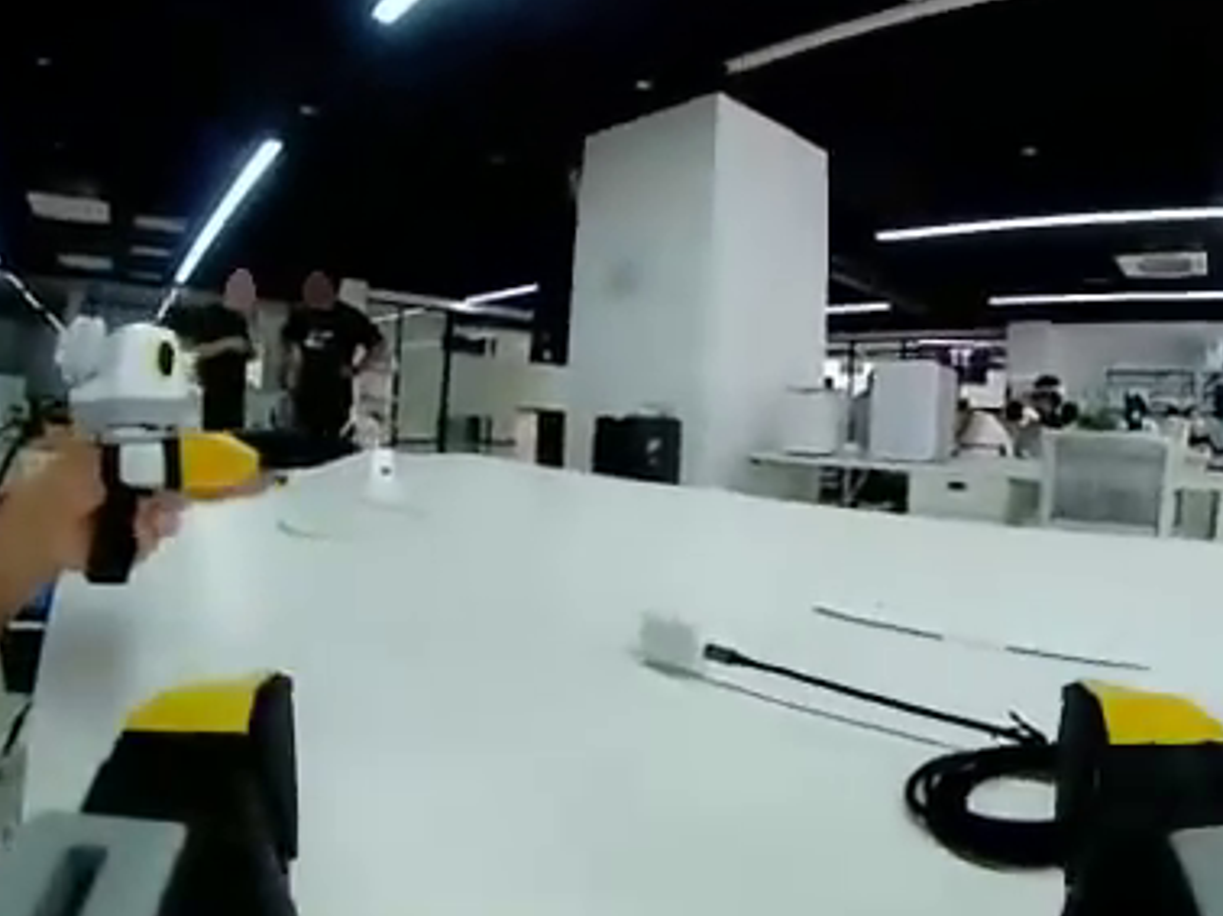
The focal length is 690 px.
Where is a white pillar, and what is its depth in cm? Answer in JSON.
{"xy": [706, 202], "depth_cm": 327.1}
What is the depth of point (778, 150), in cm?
359.2
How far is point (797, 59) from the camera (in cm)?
311.0
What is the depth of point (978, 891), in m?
0.178
